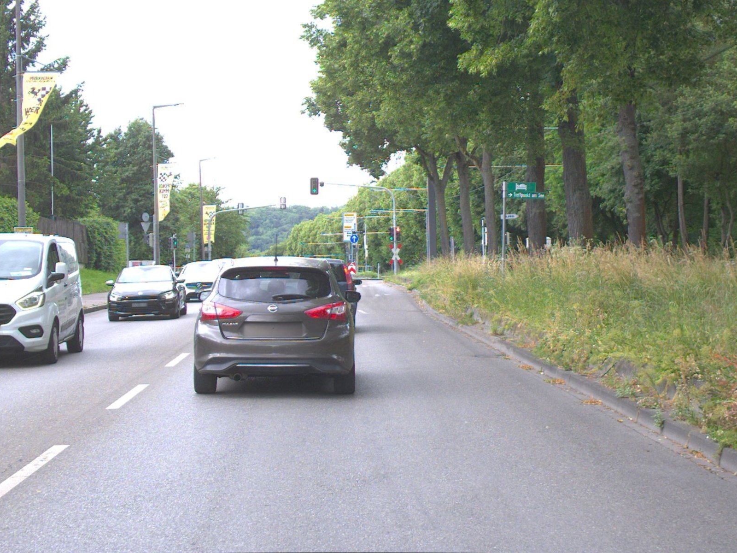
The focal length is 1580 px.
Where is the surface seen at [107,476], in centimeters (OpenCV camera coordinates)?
(-182, 138, 1095)

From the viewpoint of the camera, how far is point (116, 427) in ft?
46.3

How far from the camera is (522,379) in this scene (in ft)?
64.7

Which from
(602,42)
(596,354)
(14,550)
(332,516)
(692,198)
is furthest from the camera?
(692,198)

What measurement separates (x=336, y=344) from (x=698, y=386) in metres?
3.98

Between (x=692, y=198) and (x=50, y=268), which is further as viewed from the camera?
(x=692, y=198)

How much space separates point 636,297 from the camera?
68.3ft

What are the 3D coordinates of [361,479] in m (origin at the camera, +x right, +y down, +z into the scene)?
(-0.05, 1.39, 10.92)

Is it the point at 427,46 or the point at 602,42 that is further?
the point at 427,46

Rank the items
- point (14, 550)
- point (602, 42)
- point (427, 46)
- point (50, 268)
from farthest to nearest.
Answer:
point (427, 46) → point (50, 268) → point (602, 42) → point (14, 550)

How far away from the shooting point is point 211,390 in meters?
16.9

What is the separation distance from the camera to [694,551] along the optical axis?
8.30 meters

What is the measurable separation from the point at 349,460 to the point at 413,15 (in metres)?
23.2

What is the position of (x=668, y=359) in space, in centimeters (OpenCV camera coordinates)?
(314, 87, 1662)

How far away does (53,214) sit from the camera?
66.1 metres

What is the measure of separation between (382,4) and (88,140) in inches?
1966

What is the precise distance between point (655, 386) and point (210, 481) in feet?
20.1

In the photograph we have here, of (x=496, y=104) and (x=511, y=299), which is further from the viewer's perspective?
(x=496, y=104)

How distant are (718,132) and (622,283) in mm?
44504

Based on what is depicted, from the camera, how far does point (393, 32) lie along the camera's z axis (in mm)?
34862

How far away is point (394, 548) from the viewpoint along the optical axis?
331 inches

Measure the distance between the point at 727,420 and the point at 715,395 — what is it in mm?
444

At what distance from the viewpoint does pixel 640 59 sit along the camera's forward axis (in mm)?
25357
